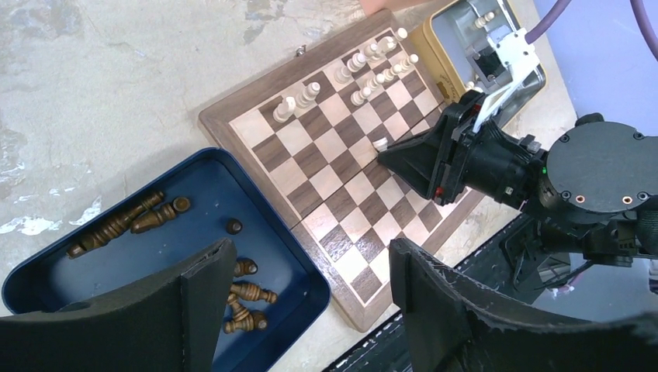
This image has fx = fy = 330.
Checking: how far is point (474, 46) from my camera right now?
0.251 m
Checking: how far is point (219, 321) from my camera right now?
0.125 m
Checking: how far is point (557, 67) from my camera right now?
0.638 m
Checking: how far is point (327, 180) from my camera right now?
0.364 m
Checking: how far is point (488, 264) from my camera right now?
0.489 m
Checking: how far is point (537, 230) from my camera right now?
0.527 m
